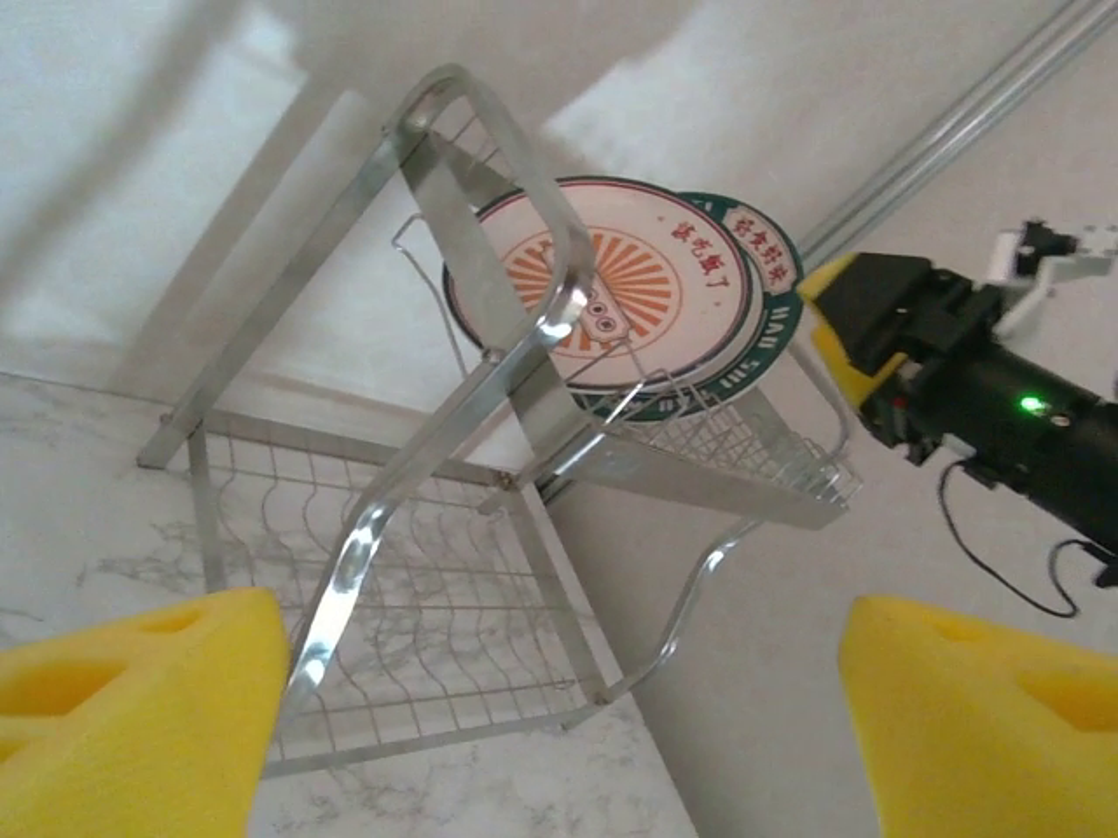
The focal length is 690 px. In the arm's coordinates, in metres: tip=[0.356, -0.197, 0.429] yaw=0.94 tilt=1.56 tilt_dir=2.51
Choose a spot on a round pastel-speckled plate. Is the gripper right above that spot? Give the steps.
Round pastel-speckled plate: pixel (676, 295)
Going straight down, the gripper lands: below the picture
Gap right in the picture ≈ 0.094 m
Gap up in the picture ≈ 0.325 m
Picture right, in the arm's axes = (cos(yaw), sin(yaw)) = (cos(0.94), sin(0.94)) = (0.590, 0.808)
Picture up, in the arm's axes = (-sin(yaw), cos(yaw)) = (-0.808, 0.590)
Move = gap right × picture right + gap up × picture up = 0.094 × (0.590, 0.808) + 0.325 × (-0.808, 0.590) = (-0.207, 0.268) m
New position = tip + move = (0.356, -0.197) + (-0.207, 0.268) = (0.149, 0.071) m
Distance to move = √((-0.207)² + 0.268²) = 0.339 m
Lined up (within 0.02 m)? 0.339 ≥ 0.02, so no
